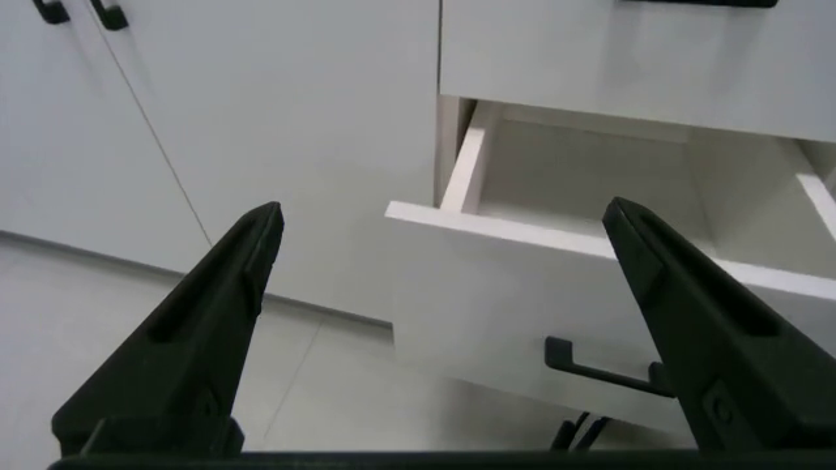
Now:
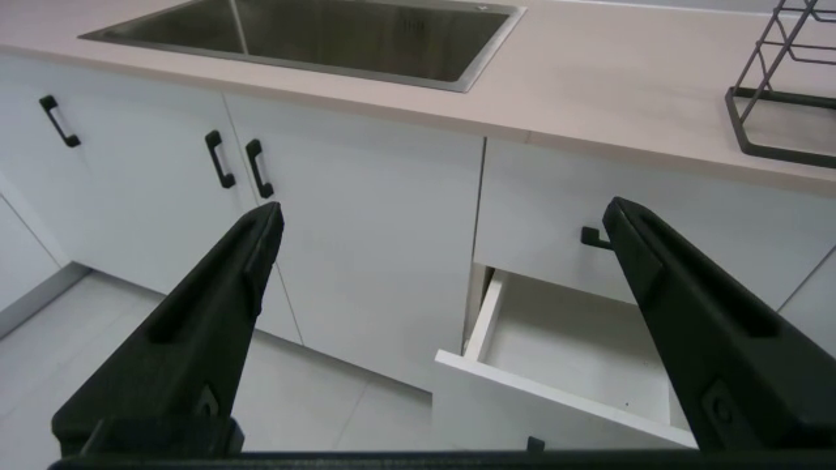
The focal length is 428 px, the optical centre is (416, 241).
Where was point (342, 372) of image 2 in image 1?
[288, 319]
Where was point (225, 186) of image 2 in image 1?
[51, 21]
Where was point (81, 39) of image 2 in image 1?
out of view
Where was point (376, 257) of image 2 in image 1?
[299, 115]
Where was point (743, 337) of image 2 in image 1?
on the gripper
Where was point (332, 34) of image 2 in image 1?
out of view
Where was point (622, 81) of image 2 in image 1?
out of view
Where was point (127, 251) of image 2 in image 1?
out of view
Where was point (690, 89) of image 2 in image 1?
out of view
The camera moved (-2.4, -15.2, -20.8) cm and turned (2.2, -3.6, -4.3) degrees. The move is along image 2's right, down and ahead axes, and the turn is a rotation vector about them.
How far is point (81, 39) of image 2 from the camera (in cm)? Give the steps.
Same point in image 1: out of view, so can't triangulate
Estimated depth ≈ 69.2 cm
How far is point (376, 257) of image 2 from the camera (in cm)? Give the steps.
Same point in image 1: (299, 115)
Lens distortion: small
With the camera's turn undone = (299, 115) rotated by (-2.2, 3.6, 4.3) degrees = (337, 127)
Parallax in y = 127 - 257 = -130 px
Pixels from centre = 127 - 241 = -114 px
Depth = (focal length × move down - pixels from centre × move ahead) / parallax = (428 × (-15.2) - (-114) × (-20.8)) / (-130) = (-6505.6 - 2371.2) / (-130) = -8876.8 / (-130) = 68.3 cm
